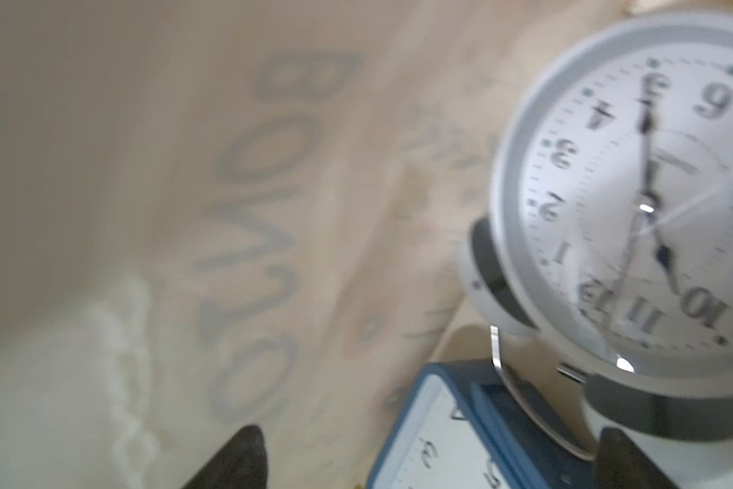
- How deep is the white round alarm clock relative to the fingertips, in the gripper's pointing direction?
a) 3.1 centimeters
b) 4.8 centimeters
c) 11.4 centimeters
d) 7.4 centimeters
- b
- Would you say the white round alarm clock is left or right of the gripper?
a) left
b) right
- b
- What vertical jog, in the gripper frame, puts the fingertips in line with the white round alarm clock?
a) 2.7 centimeters down
b) 2.7 centimeters up
- b
